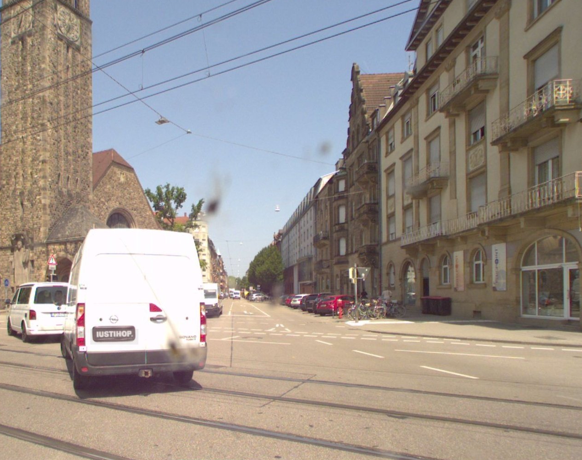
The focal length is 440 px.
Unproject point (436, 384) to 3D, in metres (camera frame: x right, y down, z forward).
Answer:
(2.27, 2.53, 7.76)

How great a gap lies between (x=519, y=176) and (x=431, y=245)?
8539 mm

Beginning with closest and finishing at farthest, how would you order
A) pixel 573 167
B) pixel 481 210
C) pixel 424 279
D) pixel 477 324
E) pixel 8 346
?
pixel 8 346, pixel 573 167, pixel 477 324, pixel 481 210, pixel 424 279

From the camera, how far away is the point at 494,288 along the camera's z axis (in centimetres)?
2434

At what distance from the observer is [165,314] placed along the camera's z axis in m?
6.28

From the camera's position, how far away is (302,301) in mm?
42753

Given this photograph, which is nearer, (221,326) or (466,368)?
(466,368)

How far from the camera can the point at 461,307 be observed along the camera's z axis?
90.0 feet

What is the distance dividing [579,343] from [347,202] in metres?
37.5

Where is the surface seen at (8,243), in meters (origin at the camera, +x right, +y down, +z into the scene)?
(-29.93, 1.07, 42.09)

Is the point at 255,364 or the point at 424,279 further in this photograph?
the point at 424,279

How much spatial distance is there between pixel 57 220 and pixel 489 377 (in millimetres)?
43654

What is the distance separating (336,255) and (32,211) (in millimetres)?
33880

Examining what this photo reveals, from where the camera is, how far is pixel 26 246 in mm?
41069

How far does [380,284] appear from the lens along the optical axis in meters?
40.9

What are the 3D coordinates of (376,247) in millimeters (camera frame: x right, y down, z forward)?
(6917, 1767, 42120)

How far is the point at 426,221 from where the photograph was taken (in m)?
32.5

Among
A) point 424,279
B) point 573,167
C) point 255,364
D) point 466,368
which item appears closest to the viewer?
point 255,364

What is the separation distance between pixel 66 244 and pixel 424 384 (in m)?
39.6

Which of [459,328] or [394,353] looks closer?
[394,353]

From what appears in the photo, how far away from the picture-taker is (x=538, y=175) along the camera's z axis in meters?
22.2

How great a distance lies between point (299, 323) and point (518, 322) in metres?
9.90

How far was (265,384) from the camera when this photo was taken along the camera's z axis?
716 centimetres
